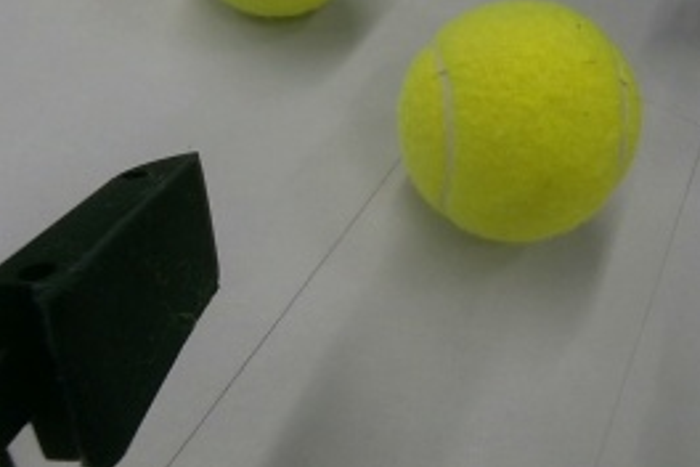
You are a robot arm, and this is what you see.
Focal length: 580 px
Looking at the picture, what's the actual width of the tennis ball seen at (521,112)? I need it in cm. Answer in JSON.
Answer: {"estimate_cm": 6.2}
